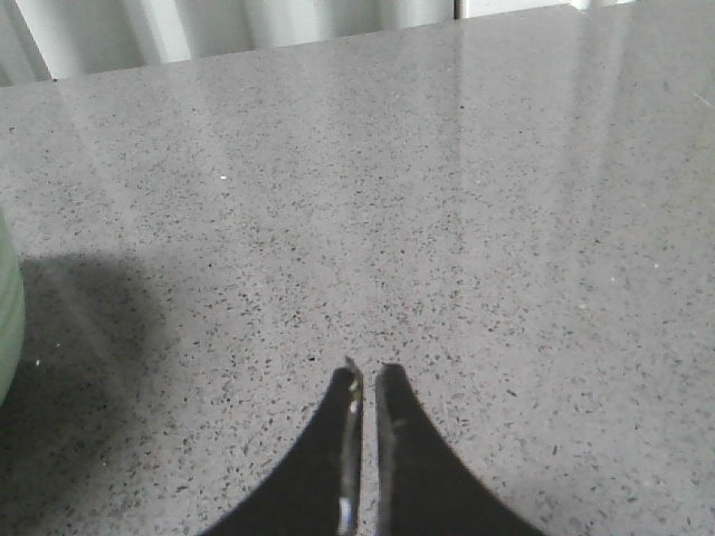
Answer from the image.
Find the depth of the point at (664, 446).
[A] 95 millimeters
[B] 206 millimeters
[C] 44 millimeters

B

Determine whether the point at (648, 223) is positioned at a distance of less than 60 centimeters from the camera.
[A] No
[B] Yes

B

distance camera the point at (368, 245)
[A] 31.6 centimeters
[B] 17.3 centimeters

A

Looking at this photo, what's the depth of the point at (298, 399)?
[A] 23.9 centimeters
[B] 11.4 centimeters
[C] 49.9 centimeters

A

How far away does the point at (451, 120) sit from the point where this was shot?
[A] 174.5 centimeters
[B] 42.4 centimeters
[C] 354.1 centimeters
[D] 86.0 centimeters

B

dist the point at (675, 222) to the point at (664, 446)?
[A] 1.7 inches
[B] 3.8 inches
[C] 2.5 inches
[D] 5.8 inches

D

